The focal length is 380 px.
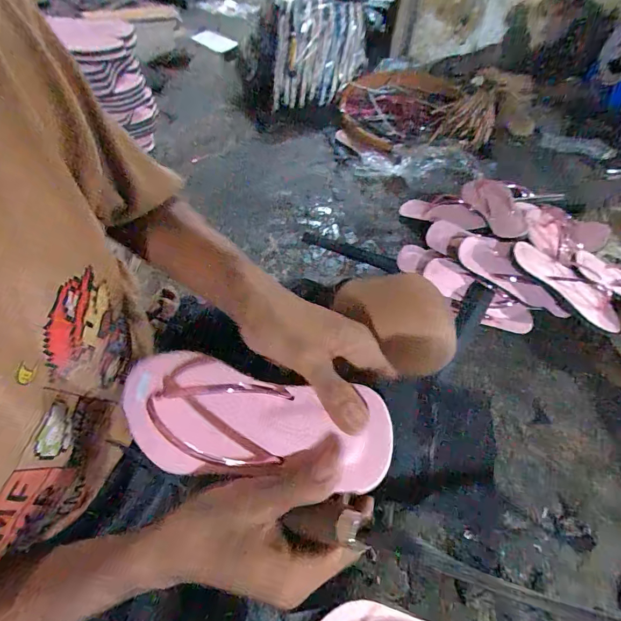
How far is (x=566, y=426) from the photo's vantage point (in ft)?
2.30

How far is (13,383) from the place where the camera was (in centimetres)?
22.9

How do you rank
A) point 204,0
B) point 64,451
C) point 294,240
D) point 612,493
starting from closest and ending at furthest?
1. point 64,451
2. point 612,493
3. point 294,240
4. point 204,0

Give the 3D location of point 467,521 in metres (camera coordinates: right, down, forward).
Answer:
(0.248, 0.332, 0.603)

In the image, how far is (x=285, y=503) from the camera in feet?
0.79

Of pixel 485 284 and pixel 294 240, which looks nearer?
pixel 485 284

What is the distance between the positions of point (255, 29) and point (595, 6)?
1.17m

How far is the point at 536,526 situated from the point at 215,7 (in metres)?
2.38

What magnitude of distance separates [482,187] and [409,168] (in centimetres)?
24.4

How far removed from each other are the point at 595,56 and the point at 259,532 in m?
1.78

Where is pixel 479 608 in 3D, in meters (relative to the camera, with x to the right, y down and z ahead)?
(0.242, 0.425, 0.547)

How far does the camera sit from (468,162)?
1.05m

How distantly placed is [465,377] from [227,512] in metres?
0.57

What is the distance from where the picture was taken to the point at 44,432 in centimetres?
26.9

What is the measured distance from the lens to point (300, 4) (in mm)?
1244

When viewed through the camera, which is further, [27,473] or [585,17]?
[585,17]

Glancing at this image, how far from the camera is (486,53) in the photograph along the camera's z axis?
140.7 cm

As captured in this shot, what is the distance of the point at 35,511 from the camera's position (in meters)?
0.29

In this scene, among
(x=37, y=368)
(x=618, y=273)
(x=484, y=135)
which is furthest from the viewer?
(x=484, y=135)

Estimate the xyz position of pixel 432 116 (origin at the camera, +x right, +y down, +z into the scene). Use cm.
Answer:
(39.7, -63.2, 121.1)

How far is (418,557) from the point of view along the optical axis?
0.57 meters

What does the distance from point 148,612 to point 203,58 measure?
1.74 meters

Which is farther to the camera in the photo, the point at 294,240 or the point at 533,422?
the point at 294,240
